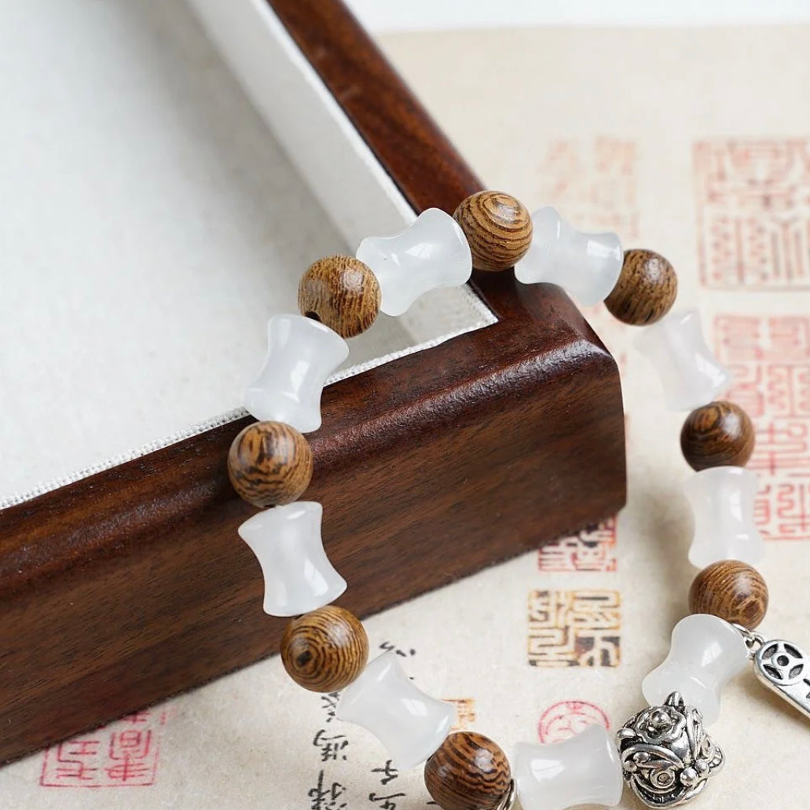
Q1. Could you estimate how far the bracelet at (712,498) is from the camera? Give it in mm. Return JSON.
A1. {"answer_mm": 232}

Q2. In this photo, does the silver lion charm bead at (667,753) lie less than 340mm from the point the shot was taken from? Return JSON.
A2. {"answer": true}

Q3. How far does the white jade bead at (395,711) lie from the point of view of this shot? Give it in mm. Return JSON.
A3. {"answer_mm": 215}

